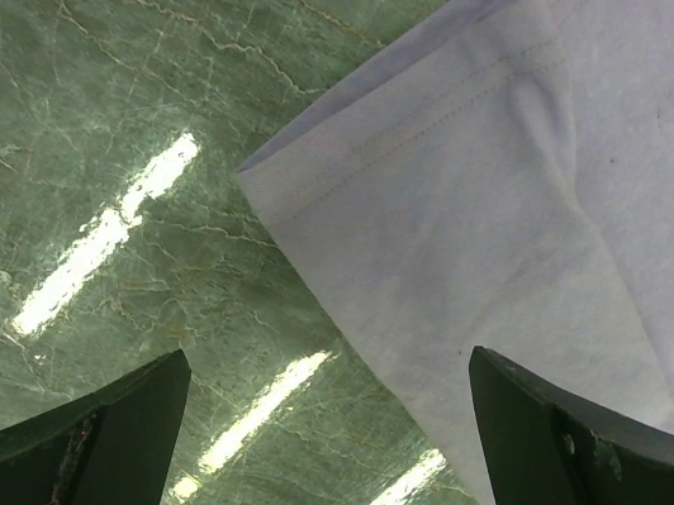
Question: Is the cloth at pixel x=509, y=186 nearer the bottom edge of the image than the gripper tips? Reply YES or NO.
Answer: NO

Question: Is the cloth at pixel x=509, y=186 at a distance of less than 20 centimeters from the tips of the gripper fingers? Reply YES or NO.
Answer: YES

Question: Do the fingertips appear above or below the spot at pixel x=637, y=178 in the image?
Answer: below

